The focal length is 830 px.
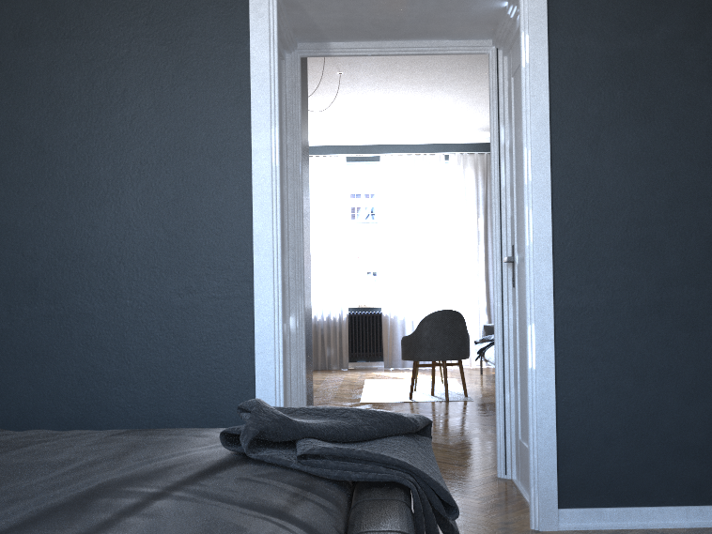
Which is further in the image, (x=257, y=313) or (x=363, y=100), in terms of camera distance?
(x=363, y=100)

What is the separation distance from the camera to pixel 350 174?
11243 millimetres

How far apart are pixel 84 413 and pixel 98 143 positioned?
1.07 m

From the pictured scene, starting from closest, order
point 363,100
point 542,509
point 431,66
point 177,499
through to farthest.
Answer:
point 177,499 < point 542,509 < point 431,66 < point 363,100

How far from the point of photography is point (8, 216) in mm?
3357

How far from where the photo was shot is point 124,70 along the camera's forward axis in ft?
11.0

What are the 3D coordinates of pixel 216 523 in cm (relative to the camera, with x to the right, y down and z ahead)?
(-20, 37, 121)

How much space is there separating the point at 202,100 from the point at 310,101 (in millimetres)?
5586

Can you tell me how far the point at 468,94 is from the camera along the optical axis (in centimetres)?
856

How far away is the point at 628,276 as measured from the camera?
10.7 ft

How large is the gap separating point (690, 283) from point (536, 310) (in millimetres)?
628

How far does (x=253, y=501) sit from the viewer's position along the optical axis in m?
1.34

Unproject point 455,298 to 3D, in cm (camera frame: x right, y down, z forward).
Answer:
(128, 41, 1074)

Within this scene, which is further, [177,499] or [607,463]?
[607,463]

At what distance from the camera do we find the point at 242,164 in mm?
3333

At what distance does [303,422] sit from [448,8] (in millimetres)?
2601

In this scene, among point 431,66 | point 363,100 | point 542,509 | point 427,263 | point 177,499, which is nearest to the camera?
point 177,499

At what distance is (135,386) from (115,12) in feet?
4.87

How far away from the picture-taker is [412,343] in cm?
738

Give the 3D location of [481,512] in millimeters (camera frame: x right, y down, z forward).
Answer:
(534, 1049, 3509)

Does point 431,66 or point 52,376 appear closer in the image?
point 52,376

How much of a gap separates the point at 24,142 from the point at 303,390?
1.76 m

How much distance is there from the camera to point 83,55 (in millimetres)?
3371
